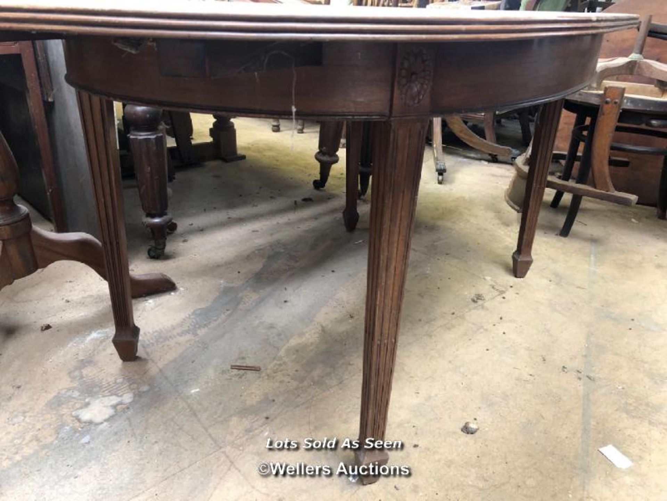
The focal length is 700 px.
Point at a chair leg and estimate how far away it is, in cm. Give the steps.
Position in the image: (579, 179)
Opposite edges: (566, 236), (595, 116)
Apparent size = sqrt((595 - 566)**2 + (236 - 116)**2) = 123 px
Actual size ~ 41.7 cm
Distance = focal length * actual size / apparent size = 700 * 41.7 / 123 = 237.3 cm
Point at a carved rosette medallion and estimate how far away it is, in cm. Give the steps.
Position in the image: (415, 76)
Opposite edges: (411, 106), (419, 47)
Apparent size = sqrt((419 - 411)**2 + (106 - 47)**2) = 60 px
Actual size ~ 9.0 cm
Distance = focal length * actual size / apparent size = 700 * 9.0 / 60 = 105.0 cm
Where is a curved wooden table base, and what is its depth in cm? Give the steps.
Position in the image: (91, 259)
Opposite edges: (30, 234), (174, 289)
Apparent size = sqrt((174 - 30)**2 + (289 - 234)**2) = 154 px
Actual size ~ 38.2 cm
Distance = focal length * actual size / apparent size = 700 * 38.2 / 154 = 173.6 cm
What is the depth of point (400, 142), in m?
1.112
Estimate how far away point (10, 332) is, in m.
1.726
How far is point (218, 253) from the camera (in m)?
2.190
